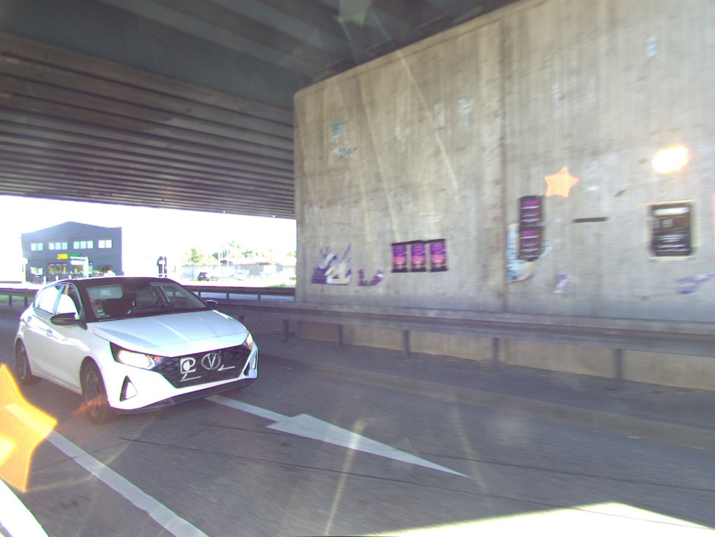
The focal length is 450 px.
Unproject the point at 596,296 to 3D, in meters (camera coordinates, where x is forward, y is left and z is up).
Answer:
(5.28, -2.80, -0.32)

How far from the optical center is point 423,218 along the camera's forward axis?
22.3 feet

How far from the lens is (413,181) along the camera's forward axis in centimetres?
688

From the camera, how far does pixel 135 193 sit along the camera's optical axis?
19966 mm

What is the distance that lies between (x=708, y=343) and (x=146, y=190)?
20.1 m

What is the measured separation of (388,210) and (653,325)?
4.03 metres

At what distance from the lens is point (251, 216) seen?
1111 inches

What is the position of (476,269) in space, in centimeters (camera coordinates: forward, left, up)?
(626, -166, -1)

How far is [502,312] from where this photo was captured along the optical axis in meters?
5.08

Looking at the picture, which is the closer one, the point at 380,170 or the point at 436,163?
the point at 436,163

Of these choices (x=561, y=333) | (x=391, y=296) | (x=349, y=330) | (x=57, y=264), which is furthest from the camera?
(x=57, y=264)

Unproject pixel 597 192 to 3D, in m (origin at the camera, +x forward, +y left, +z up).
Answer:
(5.35, -2.85, 0.88)

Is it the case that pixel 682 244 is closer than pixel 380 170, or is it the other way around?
pixel 682 244

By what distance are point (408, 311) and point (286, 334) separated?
12.5 feet

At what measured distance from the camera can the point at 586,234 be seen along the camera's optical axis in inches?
211

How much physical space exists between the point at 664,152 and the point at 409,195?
3252 millimetres

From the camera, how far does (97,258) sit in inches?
2387

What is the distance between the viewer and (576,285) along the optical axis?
5447mm

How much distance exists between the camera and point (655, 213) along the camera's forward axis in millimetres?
4957

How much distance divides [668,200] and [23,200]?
25097 mm

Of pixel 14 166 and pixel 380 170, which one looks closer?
pixel 380 170

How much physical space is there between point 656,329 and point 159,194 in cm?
2028

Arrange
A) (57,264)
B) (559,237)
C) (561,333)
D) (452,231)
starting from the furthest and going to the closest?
1. (57,264)
2. (452,231)
3. (559,237)
4. (561,333)
